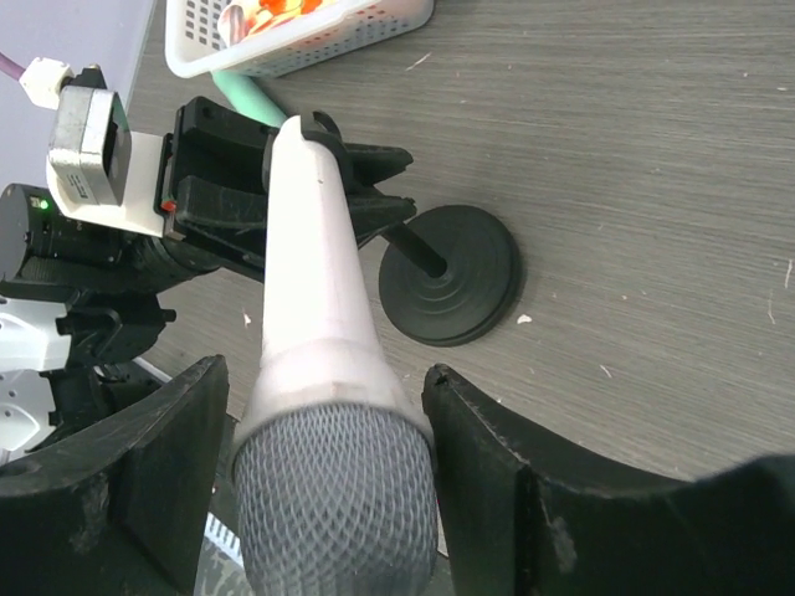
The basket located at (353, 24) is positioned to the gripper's right.
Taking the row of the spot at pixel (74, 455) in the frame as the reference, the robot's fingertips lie above it.
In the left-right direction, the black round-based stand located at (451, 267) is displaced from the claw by 92 millimetres to the right.
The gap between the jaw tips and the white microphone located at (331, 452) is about 47 millimetres.
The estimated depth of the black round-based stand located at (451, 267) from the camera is 406 millimetres.
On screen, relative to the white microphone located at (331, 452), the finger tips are higher.
